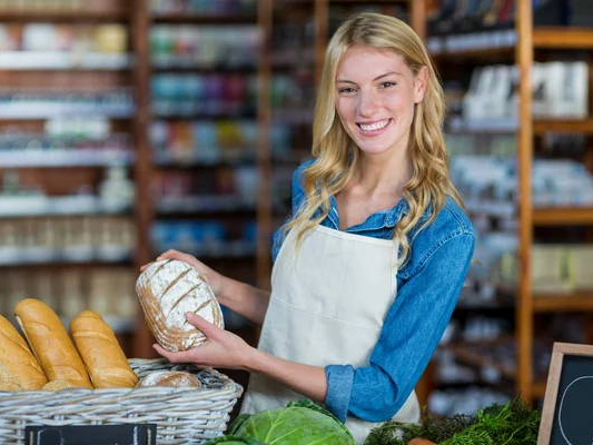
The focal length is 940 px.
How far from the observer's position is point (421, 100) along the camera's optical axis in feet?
6.87

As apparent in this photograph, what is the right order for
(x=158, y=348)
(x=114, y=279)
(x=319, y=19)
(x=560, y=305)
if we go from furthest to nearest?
(x=114, y=279) → (x=319, y=19) → (x=560, y=305) → (x=158, y=348)

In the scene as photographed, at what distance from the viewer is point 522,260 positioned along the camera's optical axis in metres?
3.86

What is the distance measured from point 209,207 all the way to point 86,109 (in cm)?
109

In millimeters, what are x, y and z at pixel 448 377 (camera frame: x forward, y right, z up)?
(4908, 793, -807)

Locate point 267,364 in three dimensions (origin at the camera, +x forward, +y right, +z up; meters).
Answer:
(1.82, -0.06, -0.27)

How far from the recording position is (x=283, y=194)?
21.5 feet

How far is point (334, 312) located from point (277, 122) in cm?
460

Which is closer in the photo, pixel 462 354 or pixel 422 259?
pixel 422 259

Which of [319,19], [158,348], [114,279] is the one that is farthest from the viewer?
[114,279]

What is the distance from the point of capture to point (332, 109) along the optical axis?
210cm

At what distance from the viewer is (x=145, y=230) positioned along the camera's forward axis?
21.6 feet

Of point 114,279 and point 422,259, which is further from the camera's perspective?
point 114,279

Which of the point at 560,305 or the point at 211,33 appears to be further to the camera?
the point at 211,33

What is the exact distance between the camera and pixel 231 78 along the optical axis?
6.84 m

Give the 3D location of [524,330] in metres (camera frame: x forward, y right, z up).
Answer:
(3.88, 0.94, -0.45)

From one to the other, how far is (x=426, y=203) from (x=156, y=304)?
1.95 ft

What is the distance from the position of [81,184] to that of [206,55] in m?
1.32

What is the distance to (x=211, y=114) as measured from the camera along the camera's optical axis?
6.76 metres

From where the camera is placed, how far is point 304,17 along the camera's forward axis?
20.1 feet

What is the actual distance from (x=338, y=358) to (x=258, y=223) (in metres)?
4.85

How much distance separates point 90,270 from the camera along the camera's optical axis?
6982mm

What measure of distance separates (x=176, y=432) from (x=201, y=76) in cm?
548
